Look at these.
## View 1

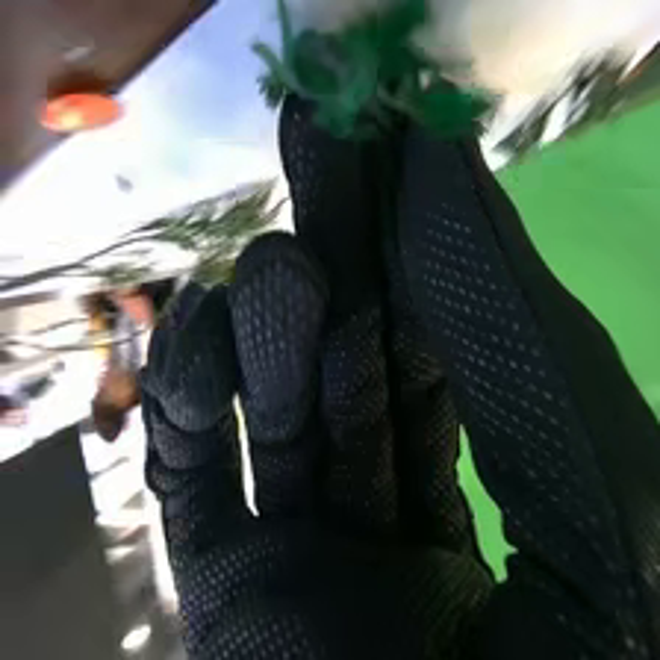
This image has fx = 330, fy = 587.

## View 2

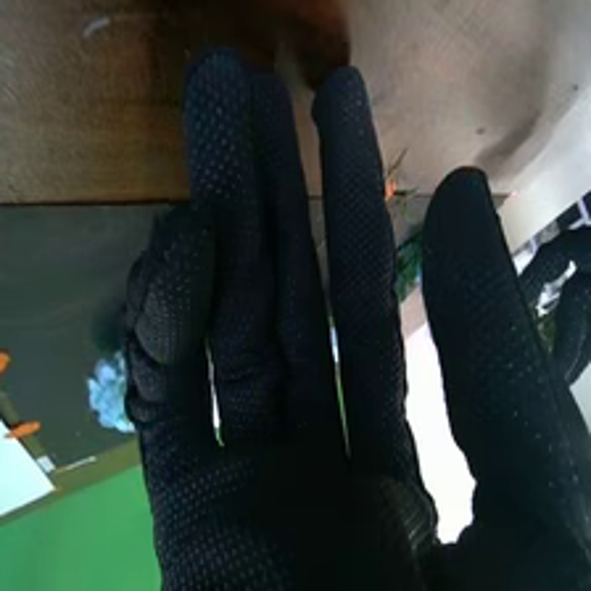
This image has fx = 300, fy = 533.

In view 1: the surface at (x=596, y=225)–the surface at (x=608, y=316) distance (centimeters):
17.4
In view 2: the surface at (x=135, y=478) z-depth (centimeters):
116.3
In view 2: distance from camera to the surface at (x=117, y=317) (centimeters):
18.4
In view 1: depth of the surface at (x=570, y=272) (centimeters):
111.4
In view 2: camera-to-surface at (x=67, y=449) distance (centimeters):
28.6
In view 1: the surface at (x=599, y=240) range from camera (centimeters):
106.8
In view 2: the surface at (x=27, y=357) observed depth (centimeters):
17.2
